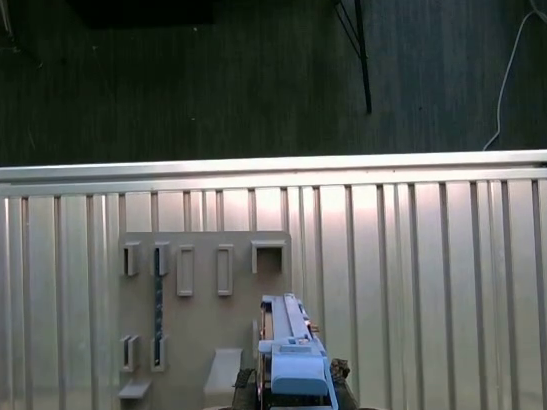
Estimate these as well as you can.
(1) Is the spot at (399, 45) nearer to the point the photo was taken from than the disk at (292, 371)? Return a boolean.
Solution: False
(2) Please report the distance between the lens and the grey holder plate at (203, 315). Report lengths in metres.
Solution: About 0.463 metres
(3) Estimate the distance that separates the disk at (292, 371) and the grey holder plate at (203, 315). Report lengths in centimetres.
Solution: About 36.0 centimetres
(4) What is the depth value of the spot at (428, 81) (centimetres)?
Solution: About 135.9 centimetres
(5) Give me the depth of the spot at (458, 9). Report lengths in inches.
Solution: About 54.5 inches
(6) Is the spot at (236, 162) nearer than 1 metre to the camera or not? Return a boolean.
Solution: True
